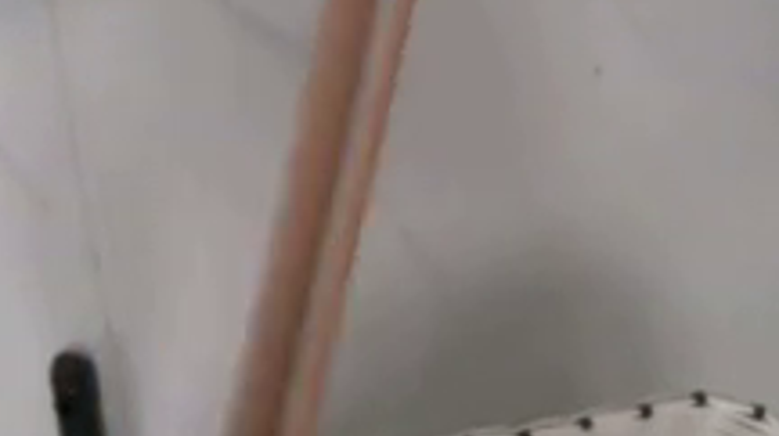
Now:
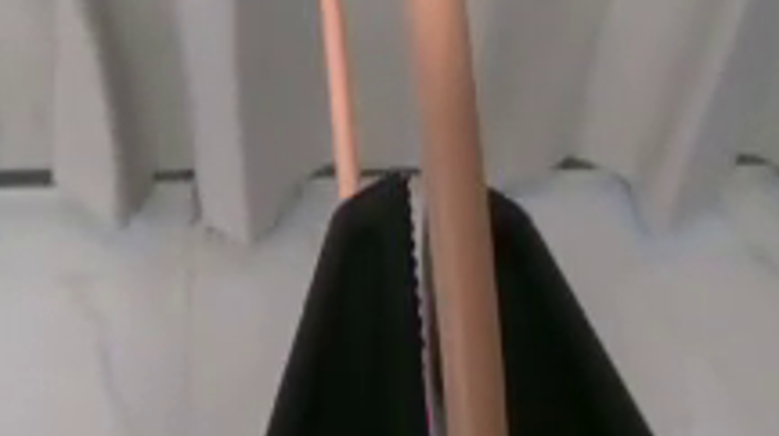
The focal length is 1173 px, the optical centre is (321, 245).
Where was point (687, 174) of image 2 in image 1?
out of view
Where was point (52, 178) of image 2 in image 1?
out of view
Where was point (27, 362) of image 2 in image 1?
out of view
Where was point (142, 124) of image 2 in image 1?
out of view
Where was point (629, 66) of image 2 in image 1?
out of view
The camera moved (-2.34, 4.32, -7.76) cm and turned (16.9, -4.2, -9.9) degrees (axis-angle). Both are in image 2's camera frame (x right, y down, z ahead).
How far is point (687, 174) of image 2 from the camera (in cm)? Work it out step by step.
Same point in image 1: out of view, so can't triangulate
Depth ≈ 127.5 cm
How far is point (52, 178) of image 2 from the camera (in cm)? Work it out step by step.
Same point in image 1: out of view, so can't triangulate
Depth ≈ 137.0 cm
